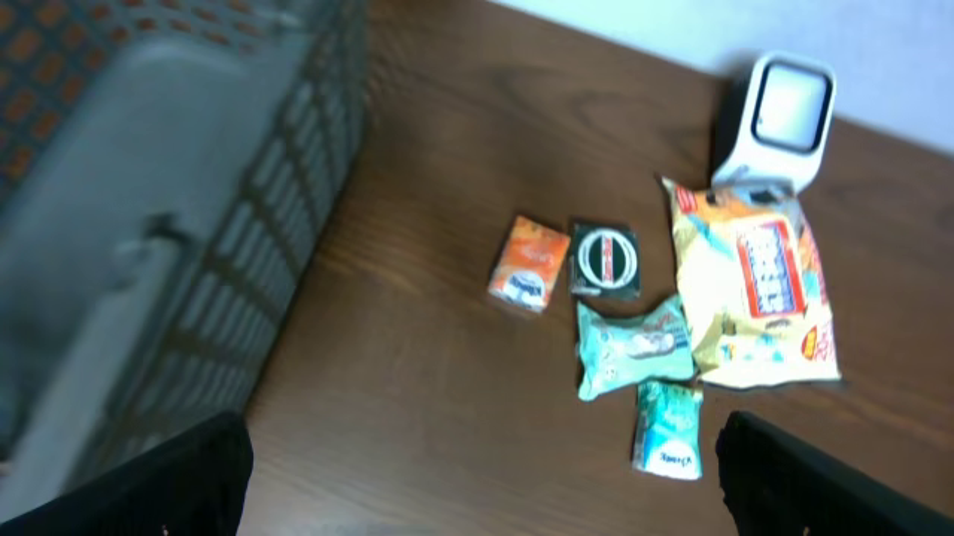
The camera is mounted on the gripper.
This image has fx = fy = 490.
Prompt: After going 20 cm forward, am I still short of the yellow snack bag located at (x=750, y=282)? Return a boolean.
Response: true

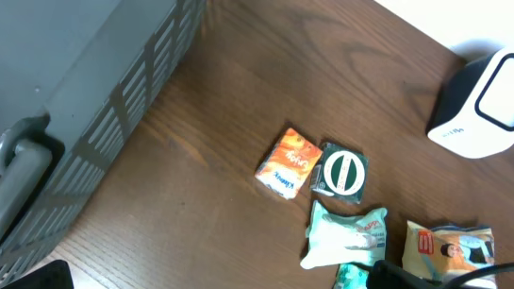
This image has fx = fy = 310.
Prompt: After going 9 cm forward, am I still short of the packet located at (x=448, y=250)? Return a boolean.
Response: true

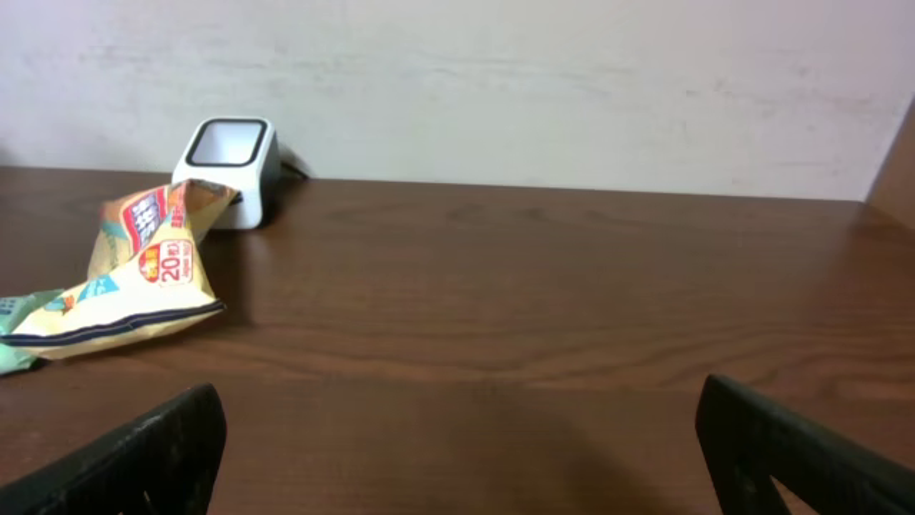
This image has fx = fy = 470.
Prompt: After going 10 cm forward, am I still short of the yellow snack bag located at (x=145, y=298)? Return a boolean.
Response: true

